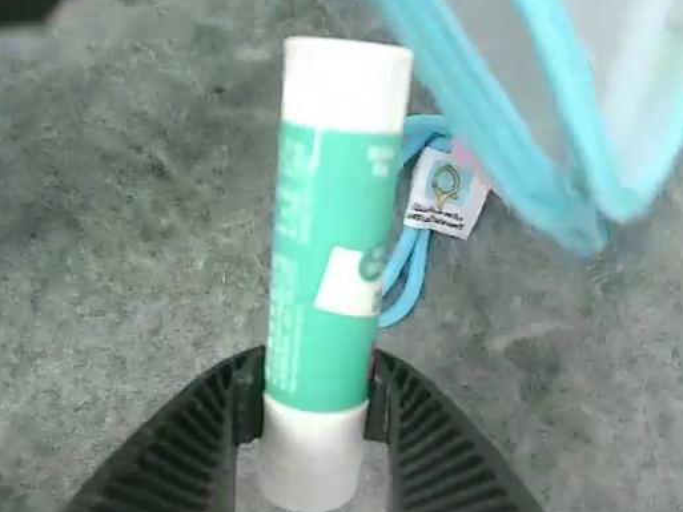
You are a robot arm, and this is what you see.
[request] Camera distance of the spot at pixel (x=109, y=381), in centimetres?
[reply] about 21.4 cm
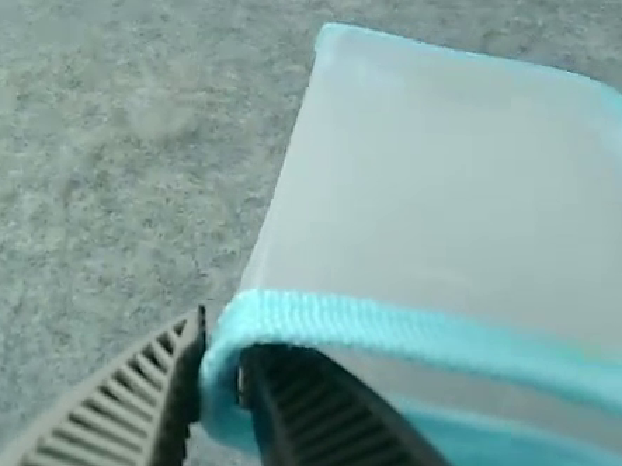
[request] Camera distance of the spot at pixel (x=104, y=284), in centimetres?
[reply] about 21.5 cm
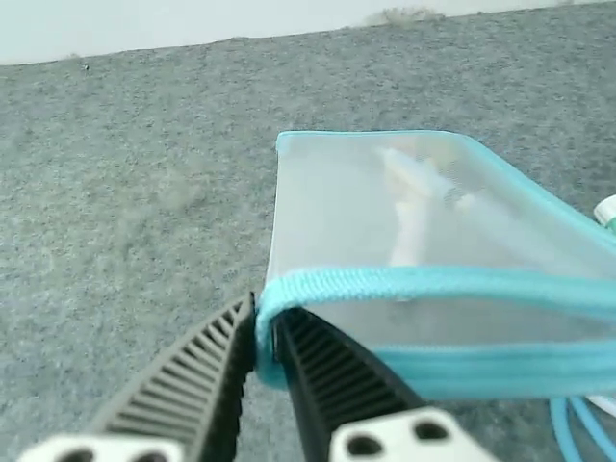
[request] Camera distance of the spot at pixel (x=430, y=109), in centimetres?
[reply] about 28.6 cm
